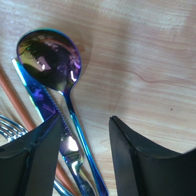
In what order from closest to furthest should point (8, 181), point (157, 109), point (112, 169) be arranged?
point (8, 181), point (157, 109), point (112, 169)

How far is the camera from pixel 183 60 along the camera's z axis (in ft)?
0.454

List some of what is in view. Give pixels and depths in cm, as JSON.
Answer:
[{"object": "orange stick", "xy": [12, 96], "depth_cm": 13.8}, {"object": "iridescent knife", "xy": [44, 102], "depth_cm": 14.2}, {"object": "fork", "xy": [1, 126], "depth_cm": 15.5}, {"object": "worktop", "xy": [179, 61], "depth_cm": 13.9}, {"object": "iridescent spoon", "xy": [50, 59], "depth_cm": 11.4}]

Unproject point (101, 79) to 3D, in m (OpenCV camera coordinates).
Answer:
(0.002, -0.015, 0.140)

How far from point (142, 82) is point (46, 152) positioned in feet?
0.300

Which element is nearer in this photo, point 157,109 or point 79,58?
point 79,58

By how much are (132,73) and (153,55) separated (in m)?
0.020

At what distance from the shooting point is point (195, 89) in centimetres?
15.3

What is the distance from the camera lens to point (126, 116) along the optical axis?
161 millimetres

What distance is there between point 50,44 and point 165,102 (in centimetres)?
10.7

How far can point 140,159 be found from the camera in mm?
65

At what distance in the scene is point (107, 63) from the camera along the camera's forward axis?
0.134 m

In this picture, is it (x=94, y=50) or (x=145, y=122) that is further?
(x=145, y=122)

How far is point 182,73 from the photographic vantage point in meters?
0.144

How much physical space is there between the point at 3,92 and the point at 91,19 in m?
0.090

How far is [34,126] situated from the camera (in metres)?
0.156

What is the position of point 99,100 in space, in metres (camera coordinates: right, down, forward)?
(0.001, 0.002, 0.150)

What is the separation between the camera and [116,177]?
11.9cm
